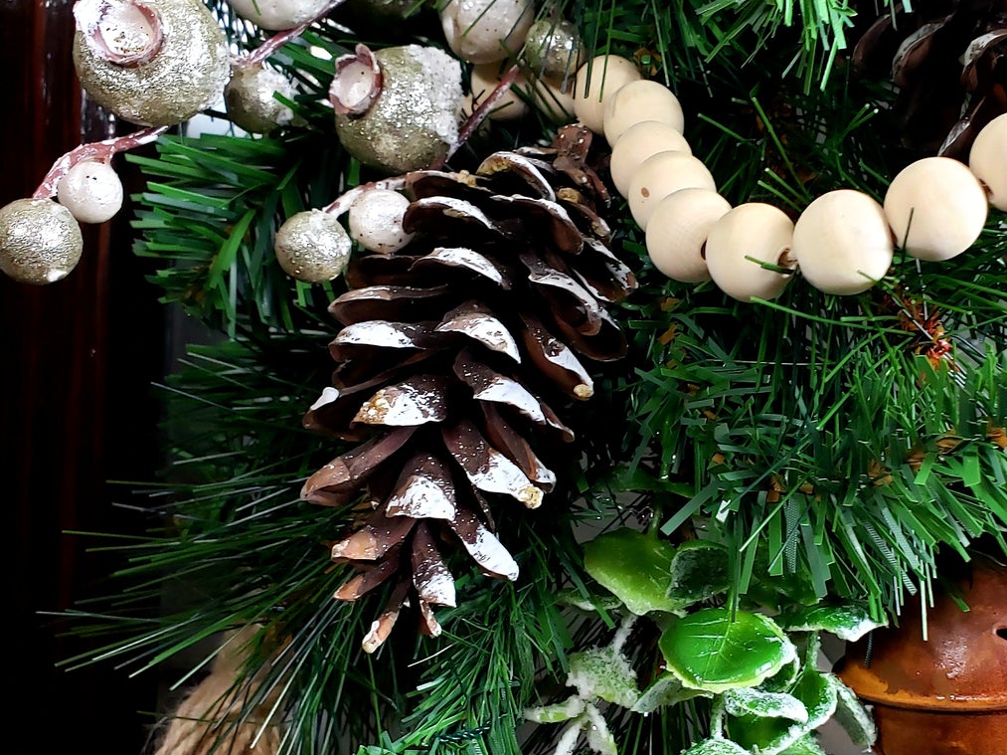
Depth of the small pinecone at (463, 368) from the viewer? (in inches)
The depth is 10.6 inches.

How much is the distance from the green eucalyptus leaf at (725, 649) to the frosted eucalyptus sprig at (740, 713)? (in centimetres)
~1.8 centimetres

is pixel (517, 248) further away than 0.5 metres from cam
No

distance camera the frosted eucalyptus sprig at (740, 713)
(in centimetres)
About 30.1 centimetres.

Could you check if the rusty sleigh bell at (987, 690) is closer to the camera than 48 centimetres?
Yes

